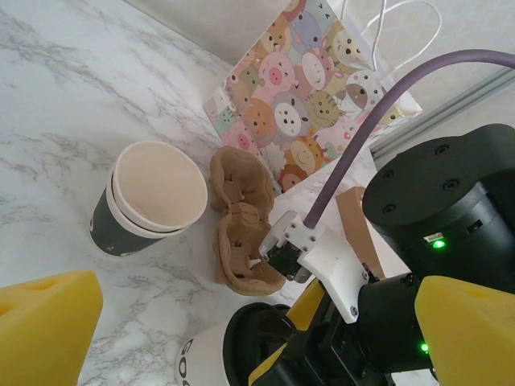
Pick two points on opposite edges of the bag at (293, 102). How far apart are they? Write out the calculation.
True size ≈ 22.5 cm
Opposite edges: (251, 153), (351, 35)
Apparent size = √((351 - 251)² + (153 - 35)²) = 155 px
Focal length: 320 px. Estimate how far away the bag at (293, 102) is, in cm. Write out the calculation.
Distance from the camera = focal length · true size / apparent size = 320 · 22.5 / 155 = 46.5 cm
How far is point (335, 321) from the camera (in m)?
0.20
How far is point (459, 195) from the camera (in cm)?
11.8
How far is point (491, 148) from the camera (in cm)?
12.2
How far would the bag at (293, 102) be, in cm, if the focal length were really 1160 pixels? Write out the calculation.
Distance from the camera = focal length · true size / apparent size = 1160 · 22.5 / 155 = 168.4 cm
